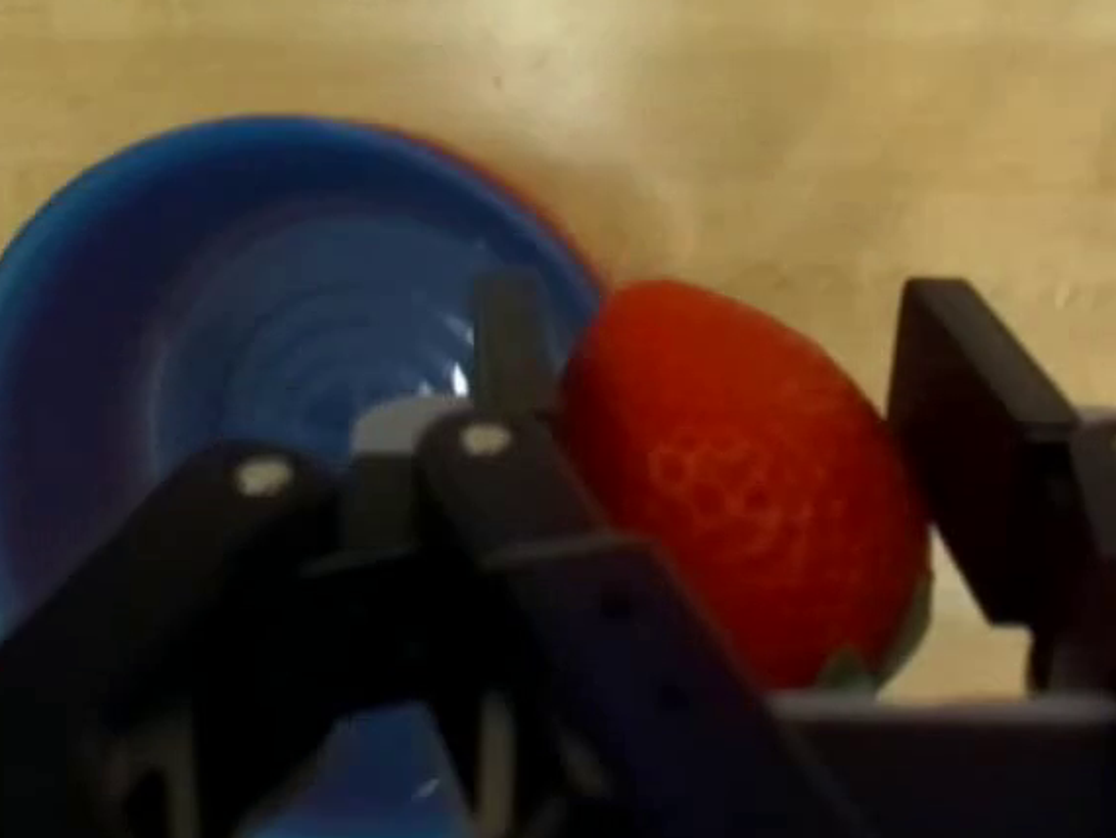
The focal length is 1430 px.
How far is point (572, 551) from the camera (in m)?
0.101
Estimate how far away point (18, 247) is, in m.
0.230
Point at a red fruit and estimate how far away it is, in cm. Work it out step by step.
Location: (758, 482)
Opposite edges: (601, 303), (912, 653)
Size in pixels = sqrt((912 - 601)^2 + (653 - 303)^2) = 468 px
True size ≈ 5.1 cm
Depth = focal length * true size / size in pixels = 1430 * 5.1 / 468 = 15.6 cm
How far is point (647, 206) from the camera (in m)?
0.270
